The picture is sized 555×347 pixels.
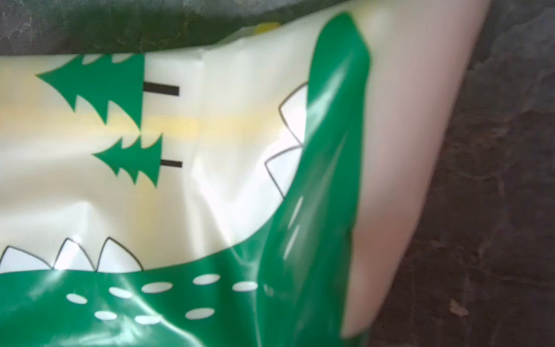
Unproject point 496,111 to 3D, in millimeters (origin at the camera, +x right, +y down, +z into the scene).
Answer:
(68, -18, 99)

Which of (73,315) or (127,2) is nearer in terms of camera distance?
(73,315)

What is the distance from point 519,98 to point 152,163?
115 millimetres

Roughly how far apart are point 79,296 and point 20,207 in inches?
1.35

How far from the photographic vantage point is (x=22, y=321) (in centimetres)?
11.7

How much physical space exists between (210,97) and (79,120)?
0.04 metres

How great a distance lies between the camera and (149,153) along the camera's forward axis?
0.10 metres

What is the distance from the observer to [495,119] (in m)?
0.10

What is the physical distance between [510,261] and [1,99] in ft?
0.56

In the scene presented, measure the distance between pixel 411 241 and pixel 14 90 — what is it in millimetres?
142

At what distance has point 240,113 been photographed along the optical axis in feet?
0.31

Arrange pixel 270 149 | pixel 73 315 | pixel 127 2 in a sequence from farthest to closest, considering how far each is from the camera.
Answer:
pixel 127 2
pixel 73 315
pixel 270 149

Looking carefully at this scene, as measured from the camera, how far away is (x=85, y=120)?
105 millimetres

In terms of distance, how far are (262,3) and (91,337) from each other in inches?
5.47

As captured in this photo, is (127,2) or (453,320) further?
(127,2)

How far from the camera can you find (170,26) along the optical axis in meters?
0.16

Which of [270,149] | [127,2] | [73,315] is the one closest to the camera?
[270,149]

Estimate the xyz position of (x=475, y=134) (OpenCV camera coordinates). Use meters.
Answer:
(0.064, -0.011, 0.102)

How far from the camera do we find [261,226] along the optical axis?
95 millimetres

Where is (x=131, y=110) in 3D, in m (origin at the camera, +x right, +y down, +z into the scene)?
(-0.046, -0.018, 0.103)

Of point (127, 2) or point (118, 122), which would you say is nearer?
point (118, 122)

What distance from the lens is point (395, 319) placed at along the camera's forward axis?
115mm

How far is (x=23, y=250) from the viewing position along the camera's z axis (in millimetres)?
111
